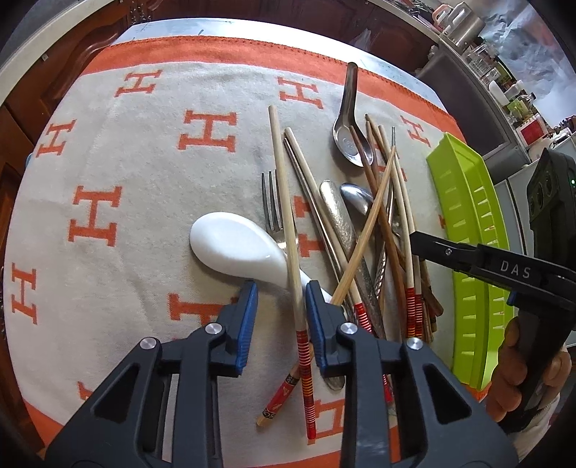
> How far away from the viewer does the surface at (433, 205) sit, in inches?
Maybe 8.2 inches.
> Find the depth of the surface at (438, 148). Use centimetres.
I'd estimate 21.0 centimetres.
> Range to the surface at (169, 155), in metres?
0.146 metres from the camera.
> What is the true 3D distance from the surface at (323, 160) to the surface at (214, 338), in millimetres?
Best guess: 158 millimetres.
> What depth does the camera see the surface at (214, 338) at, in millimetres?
73 millimetres, roughly.
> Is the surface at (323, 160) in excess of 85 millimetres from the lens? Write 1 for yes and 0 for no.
1
